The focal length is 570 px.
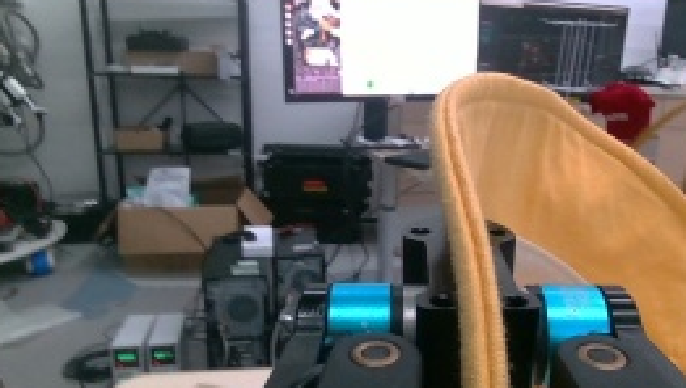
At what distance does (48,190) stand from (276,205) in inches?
48.04

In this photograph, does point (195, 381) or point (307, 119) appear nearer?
point (195, 381)

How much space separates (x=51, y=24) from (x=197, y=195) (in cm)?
116.4

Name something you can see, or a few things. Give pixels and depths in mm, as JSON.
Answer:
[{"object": "brim", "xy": [485, 357], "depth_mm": 74}]

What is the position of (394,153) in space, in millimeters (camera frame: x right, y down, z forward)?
(148, -113, 1616)

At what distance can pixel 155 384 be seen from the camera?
0.49 metres

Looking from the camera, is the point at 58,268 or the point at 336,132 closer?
the point at 58,268

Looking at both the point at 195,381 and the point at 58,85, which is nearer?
the point at 195,381

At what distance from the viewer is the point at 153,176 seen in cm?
261.2

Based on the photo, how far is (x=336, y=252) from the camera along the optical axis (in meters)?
2.75

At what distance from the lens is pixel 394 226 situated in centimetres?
192.7

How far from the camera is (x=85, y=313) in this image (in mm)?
2146

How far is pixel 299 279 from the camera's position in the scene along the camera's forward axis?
172.7 cm

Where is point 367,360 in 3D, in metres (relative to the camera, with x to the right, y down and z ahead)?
(0.003, 0.021, 0.071)

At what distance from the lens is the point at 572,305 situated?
0.08 m

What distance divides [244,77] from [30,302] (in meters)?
1.39

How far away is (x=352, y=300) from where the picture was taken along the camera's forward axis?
9.0 centimetres

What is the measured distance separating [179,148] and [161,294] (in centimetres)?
91.8
